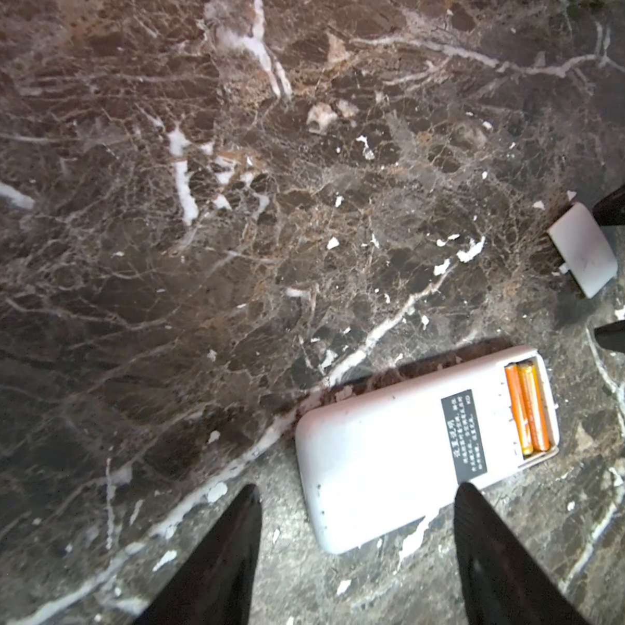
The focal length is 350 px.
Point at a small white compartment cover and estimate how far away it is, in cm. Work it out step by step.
Location: (582, 251)
Endpoints: (564, 214), (605, 283)
Size in the image = sqrt((605 - 564)**2 + (283 - 214)**2) = 80 px
True size ~ 4.8 cm
Depth = focal length * true size / size in the image = 350 * 4.8 / 80 = 21.0 cm
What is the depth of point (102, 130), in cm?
14.2
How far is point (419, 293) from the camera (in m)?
0.18
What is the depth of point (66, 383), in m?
0.13
